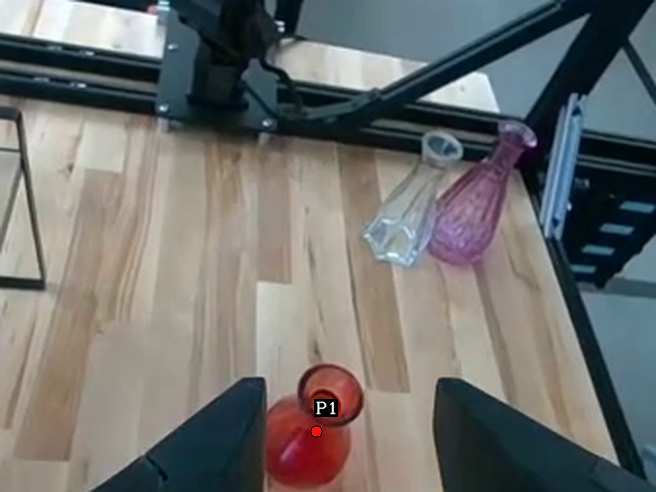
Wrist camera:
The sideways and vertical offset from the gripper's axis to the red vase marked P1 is 0.2 cm to the left and 17.0 cm down.
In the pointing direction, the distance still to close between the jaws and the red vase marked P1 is 26.5 cm.
